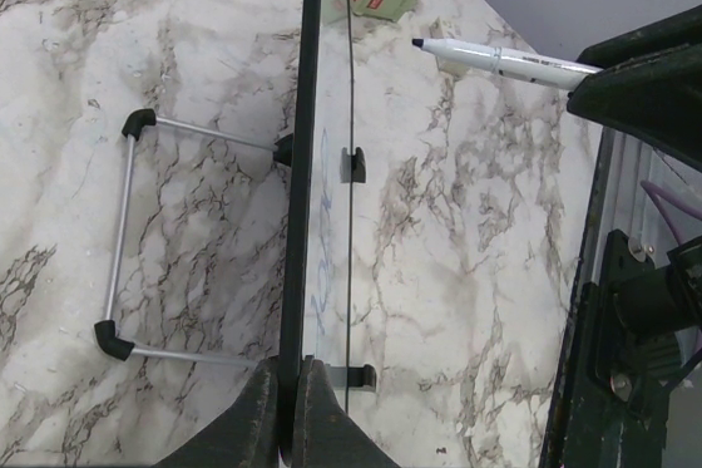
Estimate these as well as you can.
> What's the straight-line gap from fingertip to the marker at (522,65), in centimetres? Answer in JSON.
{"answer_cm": 15}
